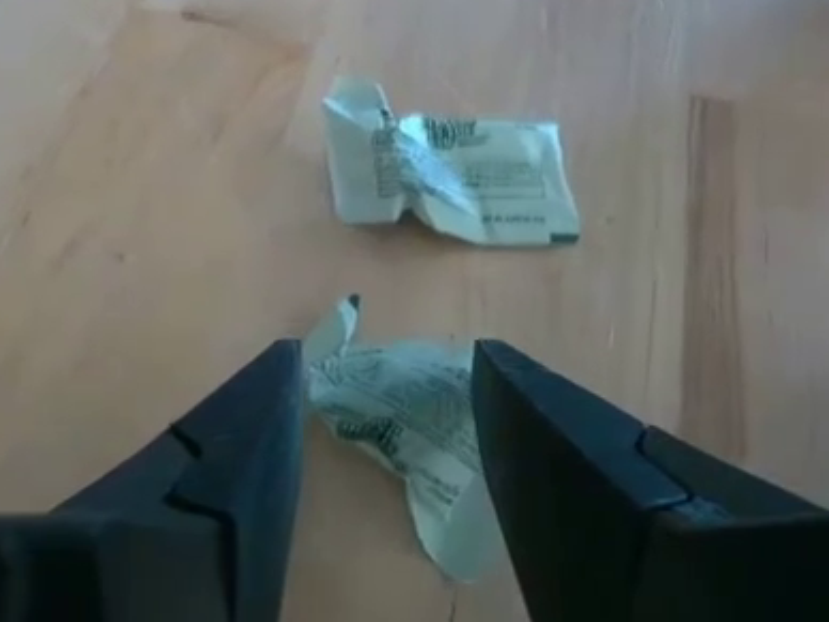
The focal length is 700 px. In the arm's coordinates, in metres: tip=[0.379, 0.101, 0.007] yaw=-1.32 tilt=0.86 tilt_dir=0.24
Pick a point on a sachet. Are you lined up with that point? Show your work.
Sachet: at (402, 420)
Where the gripper would land, going straight down: (401, 398)
Offset right in the image ≈ 0.000 m
Offset up in the image ≈ -0.003 m
Image right, in the arm's axes = (cos(yaw), sin(yaw)) = (cos(-1.32), sin(-1.32)) = (0.248, -0.969)
Image up, in the arm's axes = (-sin(yaw), cos(yaw)) = (0.969, 0.248)
Move = offset right * image right + offset up * image up = 0.000 * (0.248, -0.969) + (-0.003) * (0.969, 0.248) = (-0.003, -0.001) m
Goal = tip + move = (0.379, 0.101) + (-0.003, -0.001) = (0.376, 0.100) m
Distance to move = sqrt((-0.003)^2 + (-0.001)^2) = 0.003 m
Lined up (within 0.02 m)? 0.003 < 0.02, so yes
